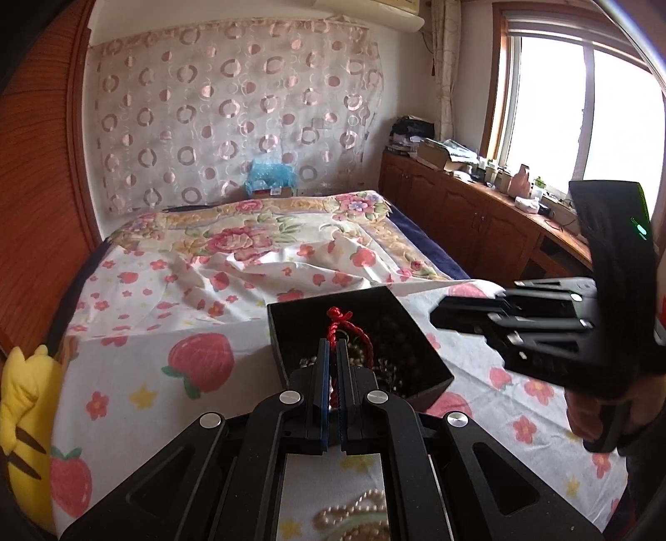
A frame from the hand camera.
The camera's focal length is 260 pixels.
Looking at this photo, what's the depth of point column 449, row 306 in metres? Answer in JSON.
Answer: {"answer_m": 0.16}
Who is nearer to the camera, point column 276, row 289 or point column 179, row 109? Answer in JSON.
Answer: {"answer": "point column 276, row 289"}
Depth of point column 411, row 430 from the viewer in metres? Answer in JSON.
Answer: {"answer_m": 0.06}
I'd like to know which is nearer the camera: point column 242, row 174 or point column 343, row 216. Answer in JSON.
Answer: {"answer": "point column 343, row 216"}
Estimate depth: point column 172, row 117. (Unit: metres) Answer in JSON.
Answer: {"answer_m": 1.26}
